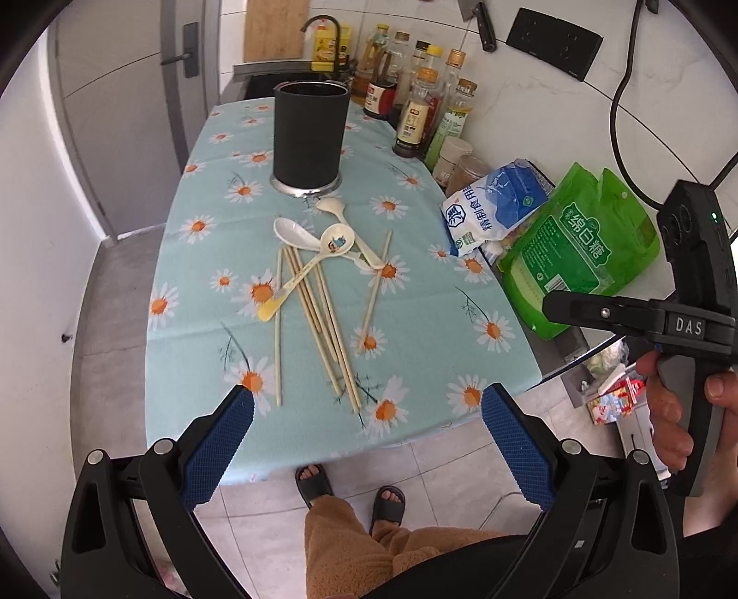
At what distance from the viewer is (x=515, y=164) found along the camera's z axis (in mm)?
359

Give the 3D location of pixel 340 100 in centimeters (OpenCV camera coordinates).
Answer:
(-4.0, -27.1, 29.8)

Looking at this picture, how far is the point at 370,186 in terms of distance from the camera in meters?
0.45

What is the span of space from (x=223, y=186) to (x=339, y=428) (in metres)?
0.41

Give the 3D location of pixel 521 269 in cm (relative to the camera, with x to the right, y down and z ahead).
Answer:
(21.1, -5.5, 35.7)

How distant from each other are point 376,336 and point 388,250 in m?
0.13

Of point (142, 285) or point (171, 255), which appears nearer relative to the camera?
point (171, 255)

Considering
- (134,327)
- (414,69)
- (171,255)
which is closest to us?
(171,255)

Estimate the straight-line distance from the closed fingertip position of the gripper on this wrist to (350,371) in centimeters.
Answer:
15.4

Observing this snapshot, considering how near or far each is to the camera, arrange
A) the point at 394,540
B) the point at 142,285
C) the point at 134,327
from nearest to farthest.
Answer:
the point at 394,540 < the point at 134,327 < the point at 142,285

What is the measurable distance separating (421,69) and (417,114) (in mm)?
97

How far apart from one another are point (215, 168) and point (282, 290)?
0.32 meters

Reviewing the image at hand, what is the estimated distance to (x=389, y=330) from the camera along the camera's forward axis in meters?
0.32

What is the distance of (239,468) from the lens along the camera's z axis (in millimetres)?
212

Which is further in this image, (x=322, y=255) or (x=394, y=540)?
(x=394, y=540)

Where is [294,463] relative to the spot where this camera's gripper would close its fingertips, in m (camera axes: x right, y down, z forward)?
(-0.070, 0.107, 0.096)

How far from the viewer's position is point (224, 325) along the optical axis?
0.920 ft

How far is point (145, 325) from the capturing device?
43.11 inches

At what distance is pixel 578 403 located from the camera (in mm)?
1261

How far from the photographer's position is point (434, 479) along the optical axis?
101.7 centimetres

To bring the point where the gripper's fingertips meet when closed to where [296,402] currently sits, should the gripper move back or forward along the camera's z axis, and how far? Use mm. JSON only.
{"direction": "forward", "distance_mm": 126}

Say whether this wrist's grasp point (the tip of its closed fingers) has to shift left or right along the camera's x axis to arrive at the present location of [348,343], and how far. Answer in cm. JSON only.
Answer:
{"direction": "left", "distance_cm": 2.4}

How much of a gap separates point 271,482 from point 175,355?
906 millimetres

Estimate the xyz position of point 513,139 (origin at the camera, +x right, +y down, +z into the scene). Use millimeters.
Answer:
(232, -276, 363)

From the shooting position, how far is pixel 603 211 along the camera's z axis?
0.23 m

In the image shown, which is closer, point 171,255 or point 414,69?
point 171,255

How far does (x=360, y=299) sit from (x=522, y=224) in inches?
9.90
